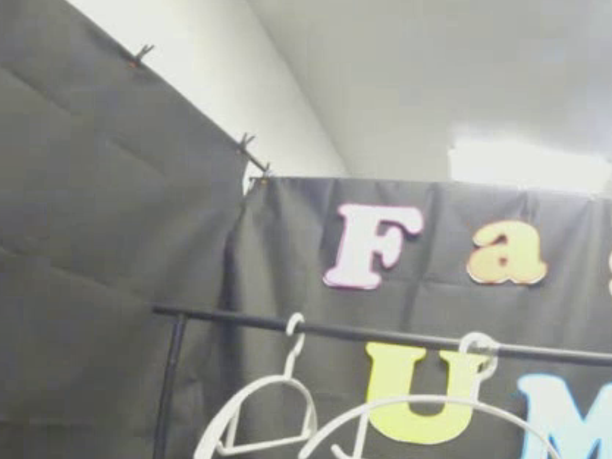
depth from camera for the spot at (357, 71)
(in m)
2.77 meters
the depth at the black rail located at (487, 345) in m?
0.54 meters
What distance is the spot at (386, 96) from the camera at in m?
2.94 meters
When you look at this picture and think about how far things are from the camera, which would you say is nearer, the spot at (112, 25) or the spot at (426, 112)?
the spot at (112, 25)
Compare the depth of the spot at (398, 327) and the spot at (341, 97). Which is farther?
the spot at (341, 97)
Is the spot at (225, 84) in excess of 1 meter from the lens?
yes
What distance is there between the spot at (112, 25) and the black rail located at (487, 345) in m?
1.55 meters
